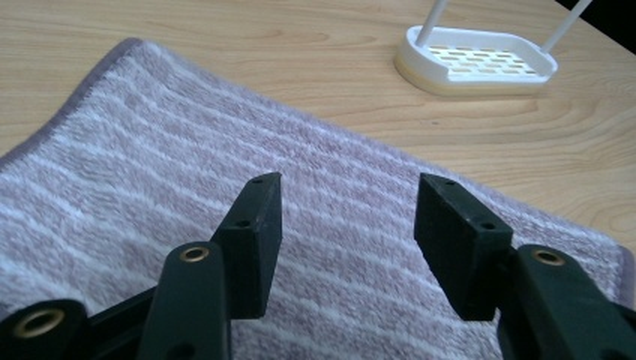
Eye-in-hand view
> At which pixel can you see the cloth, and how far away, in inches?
column 225, row 186, 6 in
